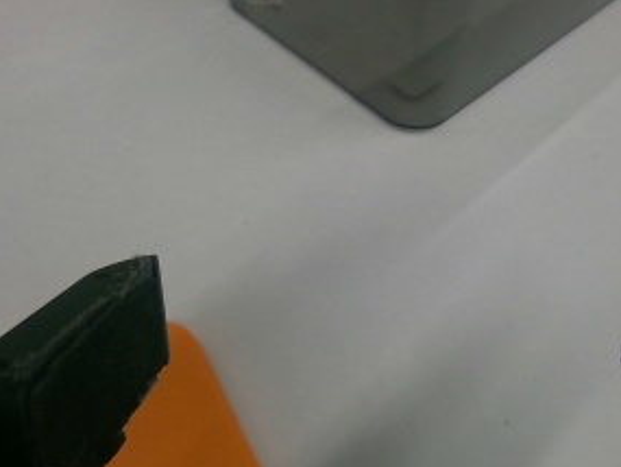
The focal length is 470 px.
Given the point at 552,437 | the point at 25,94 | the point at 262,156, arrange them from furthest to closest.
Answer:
the point at 25,94
the point at 262,156
the point at 552,437

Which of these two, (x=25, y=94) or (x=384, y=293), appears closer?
(x=384, y=293)

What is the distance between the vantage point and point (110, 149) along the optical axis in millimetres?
234

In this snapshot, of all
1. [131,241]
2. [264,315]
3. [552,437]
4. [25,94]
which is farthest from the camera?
[25,94]

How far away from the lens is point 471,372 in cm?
16.4

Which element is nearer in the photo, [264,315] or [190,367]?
[190,367]

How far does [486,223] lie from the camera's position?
196 mm

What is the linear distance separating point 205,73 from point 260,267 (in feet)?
0.409

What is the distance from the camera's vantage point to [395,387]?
163 mm

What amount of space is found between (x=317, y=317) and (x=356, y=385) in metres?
0.029

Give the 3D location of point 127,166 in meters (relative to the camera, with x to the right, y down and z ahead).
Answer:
(-0.084, -0.031, 0.227)

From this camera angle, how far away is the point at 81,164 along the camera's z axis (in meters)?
0.230

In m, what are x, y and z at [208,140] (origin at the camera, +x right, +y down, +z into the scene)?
(-0.048, -0.044, 0.233)

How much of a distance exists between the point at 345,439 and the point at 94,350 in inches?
4.32

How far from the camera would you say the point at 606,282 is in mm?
178

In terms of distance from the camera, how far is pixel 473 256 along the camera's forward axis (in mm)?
188

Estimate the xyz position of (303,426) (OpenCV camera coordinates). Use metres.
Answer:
(-0.002, 0.065, 0.159)

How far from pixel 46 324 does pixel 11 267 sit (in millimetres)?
159

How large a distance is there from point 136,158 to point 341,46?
4.32 inches

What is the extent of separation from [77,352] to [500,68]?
0.232m

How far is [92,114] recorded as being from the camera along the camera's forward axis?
0.248m

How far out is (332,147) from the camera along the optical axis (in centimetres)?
22.5

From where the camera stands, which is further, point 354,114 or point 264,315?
point 354,114
